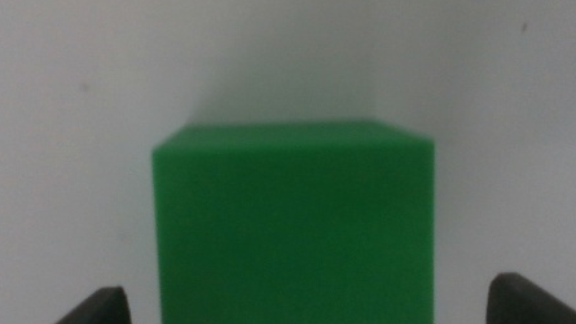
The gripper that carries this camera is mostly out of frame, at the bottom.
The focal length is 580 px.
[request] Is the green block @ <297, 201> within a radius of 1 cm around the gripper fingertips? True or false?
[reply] false
